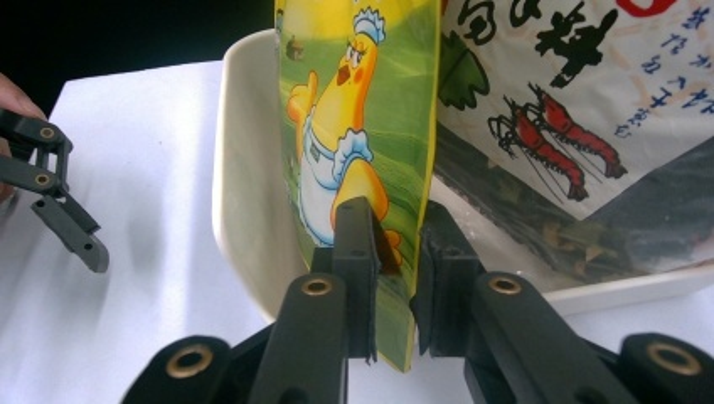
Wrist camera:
So how far away from us is pixel (143, 332) in this picture?
Approximately 18.4 centimeters.

Can you tell how far pixel (170, 125) is from the camera?
Approximately 28.2 centimeters.

If you measured straight from pixel (157, 253) to the tray wall seen at (245, 169) with a ruler, what would you get?
Approximately 11.0 centimeters.

Pixel (170, 125) from pixel (143, 332), distance?
Approximately 16.3 centimeters.

